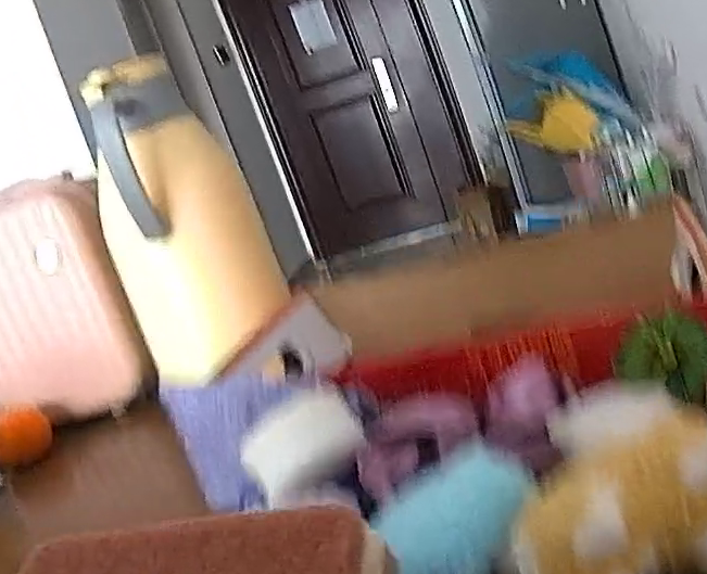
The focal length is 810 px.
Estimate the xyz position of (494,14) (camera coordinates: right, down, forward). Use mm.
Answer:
(571, -1103, 3091)

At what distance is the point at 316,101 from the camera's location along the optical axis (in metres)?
5.016

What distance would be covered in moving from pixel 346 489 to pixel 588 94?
94.72 inches

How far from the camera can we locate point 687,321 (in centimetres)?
40.2

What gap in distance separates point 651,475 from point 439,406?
0.148m

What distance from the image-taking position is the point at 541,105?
3011 mm

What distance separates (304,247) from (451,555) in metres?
4.911

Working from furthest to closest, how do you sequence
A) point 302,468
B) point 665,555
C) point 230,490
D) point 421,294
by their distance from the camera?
1. point 421,294
2. point 230,490
3. point 302,468
4. point 665,555

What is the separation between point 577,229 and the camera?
623mm

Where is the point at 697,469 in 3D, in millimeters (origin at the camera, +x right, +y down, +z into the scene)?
(131, 64, 281)

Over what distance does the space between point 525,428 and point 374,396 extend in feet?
0.321

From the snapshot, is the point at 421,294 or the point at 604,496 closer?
the point at 604,496

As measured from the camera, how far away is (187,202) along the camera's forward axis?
67.0 centimetres

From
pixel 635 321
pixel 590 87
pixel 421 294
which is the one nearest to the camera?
pixel 635 321

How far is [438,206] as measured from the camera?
507.2 cm

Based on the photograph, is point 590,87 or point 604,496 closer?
point 604,496

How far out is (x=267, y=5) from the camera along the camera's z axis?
4905 mm

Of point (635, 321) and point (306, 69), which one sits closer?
point (635, 321)

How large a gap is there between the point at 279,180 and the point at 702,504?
4.917 m

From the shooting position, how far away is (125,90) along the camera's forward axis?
2.178 feet

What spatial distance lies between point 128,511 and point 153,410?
0.227m

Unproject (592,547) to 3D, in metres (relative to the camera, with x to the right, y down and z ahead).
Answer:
(0.088, 0.091, 0.273)

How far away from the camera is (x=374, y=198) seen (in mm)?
5132
